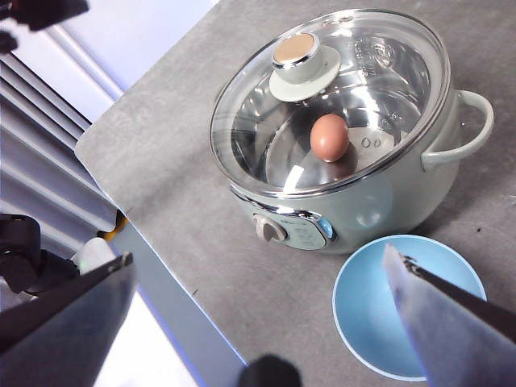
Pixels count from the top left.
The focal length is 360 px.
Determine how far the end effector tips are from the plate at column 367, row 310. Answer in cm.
About 24.8 centimeters.
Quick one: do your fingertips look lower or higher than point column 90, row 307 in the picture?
Higher.
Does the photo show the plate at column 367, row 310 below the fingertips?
Yes.
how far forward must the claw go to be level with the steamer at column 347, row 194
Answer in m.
About 0.160 meters.
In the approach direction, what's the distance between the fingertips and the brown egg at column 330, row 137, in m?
About 0.260 meters.
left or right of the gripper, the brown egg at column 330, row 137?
Right.
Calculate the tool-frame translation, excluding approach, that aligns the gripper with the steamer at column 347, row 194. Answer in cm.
Right 6.8 centimeters, down 3.6 centimeters.
